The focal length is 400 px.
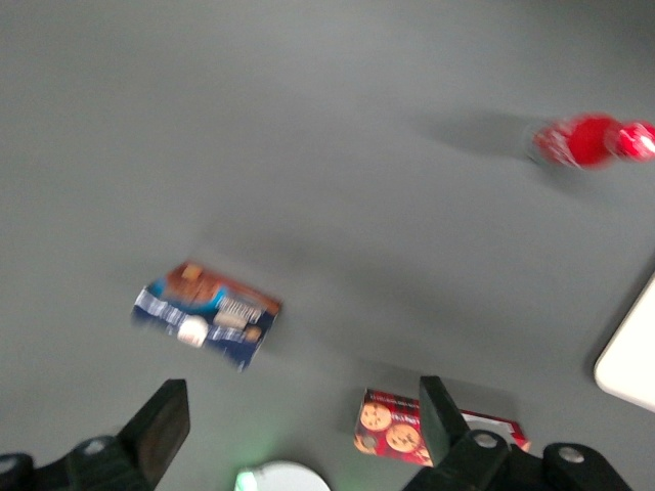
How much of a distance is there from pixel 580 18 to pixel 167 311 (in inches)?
22.27

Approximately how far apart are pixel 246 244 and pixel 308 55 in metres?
0.246

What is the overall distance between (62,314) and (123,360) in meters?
0.107

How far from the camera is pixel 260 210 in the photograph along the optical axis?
1.689 ft

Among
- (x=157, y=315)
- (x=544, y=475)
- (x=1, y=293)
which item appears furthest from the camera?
(x=1, y=293)

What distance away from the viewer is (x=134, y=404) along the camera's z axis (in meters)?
0.590

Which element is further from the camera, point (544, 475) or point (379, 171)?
point (379, 171)

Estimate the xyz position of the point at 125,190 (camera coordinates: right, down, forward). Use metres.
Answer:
(-0.267, -0.078, 0.515)

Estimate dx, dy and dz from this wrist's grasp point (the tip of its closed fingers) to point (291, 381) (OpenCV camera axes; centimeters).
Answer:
(-4.5, 13.9, 41.8)

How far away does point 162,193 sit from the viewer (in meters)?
0.511

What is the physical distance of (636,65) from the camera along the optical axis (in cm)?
45.0

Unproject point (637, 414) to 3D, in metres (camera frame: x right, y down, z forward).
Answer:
(0.446, 0.238, 0.575)

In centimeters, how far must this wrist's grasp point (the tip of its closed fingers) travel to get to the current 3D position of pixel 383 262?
37.7

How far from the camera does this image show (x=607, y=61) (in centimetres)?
45.0

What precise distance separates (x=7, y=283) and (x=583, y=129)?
29.29 inches

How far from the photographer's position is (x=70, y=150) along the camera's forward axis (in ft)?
1.666

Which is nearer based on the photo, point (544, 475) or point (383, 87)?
point (544, 475)

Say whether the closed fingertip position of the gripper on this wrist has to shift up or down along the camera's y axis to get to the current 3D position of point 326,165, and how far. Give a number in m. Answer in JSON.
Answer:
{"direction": "up", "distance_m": 0.160}

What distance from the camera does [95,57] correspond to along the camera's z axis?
476 millimetres

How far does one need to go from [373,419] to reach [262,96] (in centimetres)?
45.3

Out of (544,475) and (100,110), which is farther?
(100,110)

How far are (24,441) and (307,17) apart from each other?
745 mm

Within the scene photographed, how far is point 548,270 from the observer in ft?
1.715

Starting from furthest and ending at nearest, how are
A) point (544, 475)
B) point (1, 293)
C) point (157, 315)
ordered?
1. point (1, 293)
2. point (157, 315)
3. point (544, 475)

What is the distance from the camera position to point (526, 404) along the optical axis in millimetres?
579

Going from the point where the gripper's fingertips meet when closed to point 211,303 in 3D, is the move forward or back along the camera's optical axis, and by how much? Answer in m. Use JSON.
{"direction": "forward", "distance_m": 0.315}

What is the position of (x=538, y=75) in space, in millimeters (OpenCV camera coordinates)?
(241, -203, 456)
